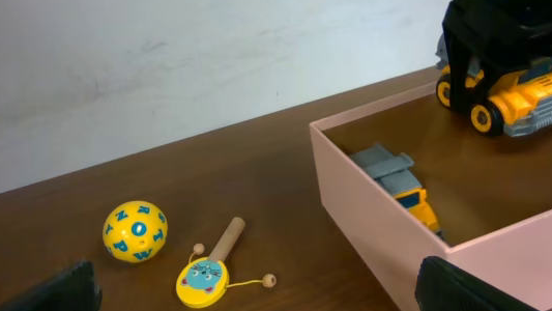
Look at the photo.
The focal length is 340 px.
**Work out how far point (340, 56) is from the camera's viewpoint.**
Its depth is about 0.620 m.

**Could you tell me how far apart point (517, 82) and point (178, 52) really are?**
I'd say 0.466 m.

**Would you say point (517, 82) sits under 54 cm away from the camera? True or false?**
true

